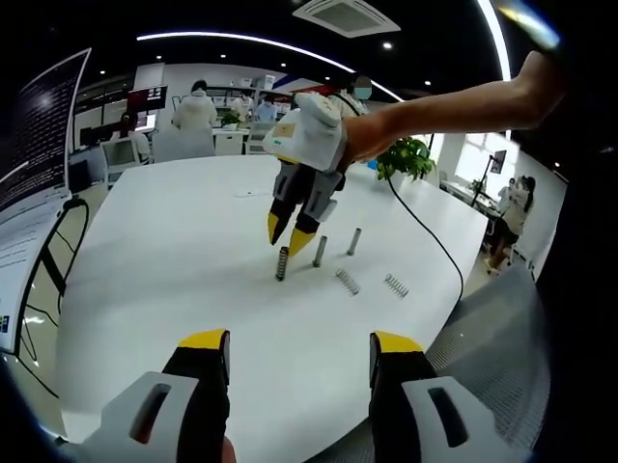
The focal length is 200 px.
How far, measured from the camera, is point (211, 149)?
1.20 meters

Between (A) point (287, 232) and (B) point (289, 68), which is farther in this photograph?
(B) point (289, 68)

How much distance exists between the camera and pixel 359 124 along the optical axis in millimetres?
209

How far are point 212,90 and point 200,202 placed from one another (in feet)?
17.90

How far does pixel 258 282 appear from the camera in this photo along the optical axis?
0.30 metres

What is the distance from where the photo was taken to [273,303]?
27.5 centimetres

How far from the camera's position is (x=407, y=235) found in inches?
21.55

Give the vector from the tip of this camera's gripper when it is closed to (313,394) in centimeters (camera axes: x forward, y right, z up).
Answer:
(5.8, 0.6, -10.7)

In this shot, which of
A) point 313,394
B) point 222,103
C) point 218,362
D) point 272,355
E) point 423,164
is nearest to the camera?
point 218,362

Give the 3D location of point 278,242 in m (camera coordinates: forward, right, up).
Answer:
(0.403, -0.050, -0.004)

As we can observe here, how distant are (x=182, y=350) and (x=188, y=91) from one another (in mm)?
5972

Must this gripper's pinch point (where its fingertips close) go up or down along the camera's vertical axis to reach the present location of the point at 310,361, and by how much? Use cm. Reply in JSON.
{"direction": "down", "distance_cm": 8.3}

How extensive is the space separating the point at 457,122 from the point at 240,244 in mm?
411

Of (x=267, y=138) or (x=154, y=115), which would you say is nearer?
(x=267, y=138)

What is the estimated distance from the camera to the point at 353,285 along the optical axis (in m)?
0.33

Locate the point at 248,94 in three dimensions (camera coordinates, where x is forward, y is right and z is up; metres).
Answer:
(4.318, -1.491, 3.958)

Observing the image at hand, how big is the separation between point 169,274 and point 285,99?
6.04m

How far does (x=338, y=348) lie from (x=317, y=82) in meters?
6.85

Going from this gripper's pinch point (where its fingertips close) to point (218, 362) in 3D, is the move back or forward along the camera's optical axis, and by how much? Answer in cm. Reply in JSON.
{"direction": "back", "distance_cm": 4.5}

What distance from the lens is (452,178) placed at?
13.774 ft

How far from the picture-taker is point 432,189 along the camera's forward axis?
56.46 inches

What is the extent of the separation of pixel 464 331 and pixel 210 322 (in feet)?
1.41

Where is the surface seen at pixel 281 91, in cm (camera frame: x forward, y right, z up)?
(460.4, -63.4, 421.8)

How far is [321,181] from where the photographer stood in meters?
0.23

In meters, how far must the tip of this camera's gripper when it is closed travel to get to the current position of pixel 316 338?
0.14

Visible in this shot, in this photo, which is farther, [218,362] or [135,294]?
[135,294]

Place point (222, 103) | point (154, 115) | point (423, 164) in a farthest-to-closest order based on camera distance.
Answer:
point (222, 103), point (154, 115), point (423, 164)
